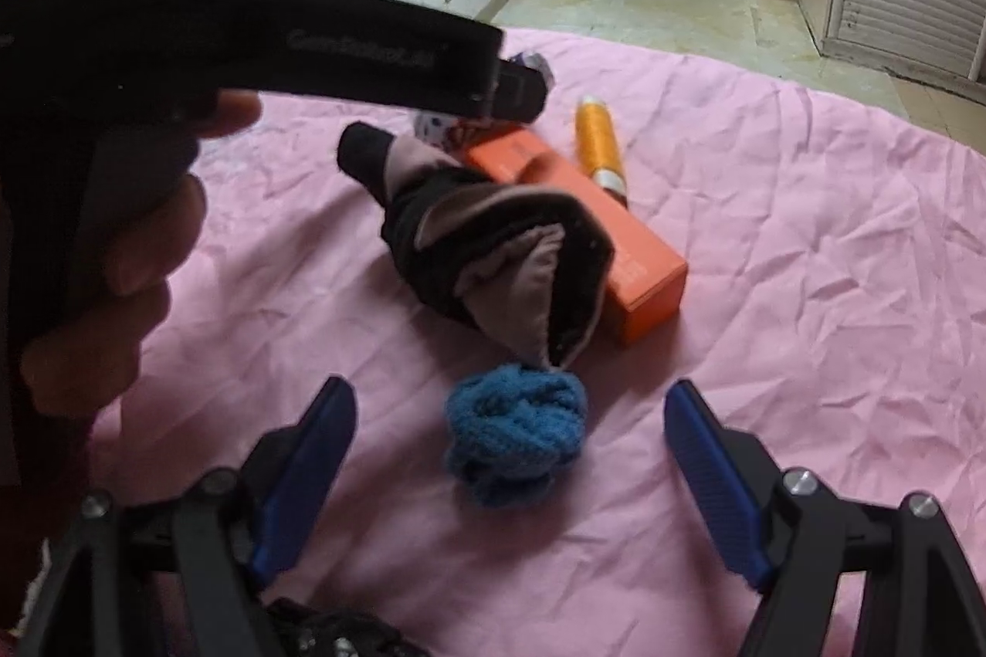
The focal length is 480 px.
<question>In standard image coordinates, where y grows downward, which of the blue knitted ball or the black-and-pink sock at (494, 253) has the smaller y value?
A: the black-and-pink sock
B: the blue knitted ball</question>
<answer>A: the black-and-pink sock</answer>
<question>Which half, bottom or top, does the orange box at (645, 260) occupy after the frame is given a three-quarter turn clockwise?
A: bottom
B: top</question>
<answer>B: top</answer>
